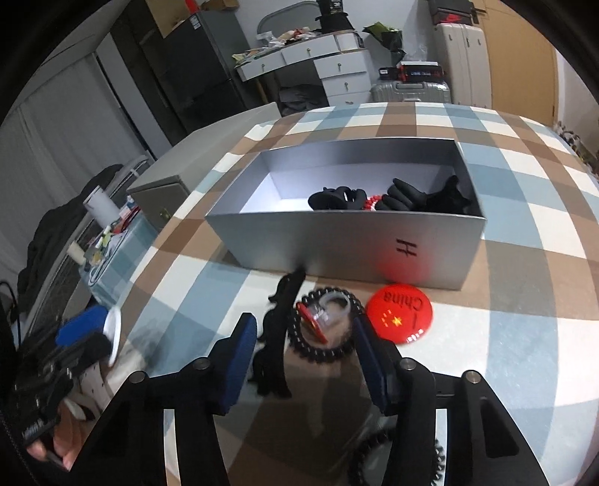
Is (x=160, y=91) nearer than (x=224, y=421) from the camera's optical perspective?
No

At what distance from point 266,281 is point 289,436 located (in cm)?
12.0

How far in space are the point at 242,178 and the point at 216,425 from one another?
0.649 feet

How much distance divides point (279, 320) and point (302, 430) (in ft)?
0.24

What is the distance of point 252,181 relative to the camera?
20.2 centimetres

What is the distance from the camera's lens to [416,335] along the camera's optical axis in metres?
0.12

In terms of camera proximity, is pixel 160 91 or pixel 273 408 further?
pixel 160 91

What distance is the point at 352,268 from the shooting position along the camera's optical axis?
0.487ft

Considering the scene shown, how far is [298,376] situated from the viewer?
0.13 meters

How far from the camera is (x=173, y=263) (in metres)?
0.25

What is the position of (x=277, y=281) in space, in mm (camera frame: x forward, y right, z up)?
(182, -23, -18)

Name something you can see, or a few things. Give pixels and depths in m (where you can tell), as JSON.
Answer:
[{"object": "silver open box", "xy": [337, 243], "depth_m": 0.134}, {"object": "red bead bracelet", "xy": [370, 203]}, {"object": "black hair clip", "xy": [279, 332], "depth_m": 0.144}, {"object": "black bead bracelet", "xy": [325, 329]}, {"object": "red China badge", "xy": [398, 314], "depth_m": 0.128}]

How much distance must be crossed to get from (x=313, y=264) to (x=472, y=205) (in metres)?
0.11

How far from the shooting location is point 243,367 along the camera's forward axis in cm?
8.7

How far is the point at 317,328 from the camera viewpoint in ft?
0.42

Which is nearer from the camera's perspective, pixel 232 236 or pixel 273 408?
pixel 273 408

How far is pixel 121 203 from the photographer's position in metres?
1.13

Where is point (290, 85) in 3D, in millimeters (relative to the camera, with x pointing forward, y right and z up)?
(1644, -139, 1566)
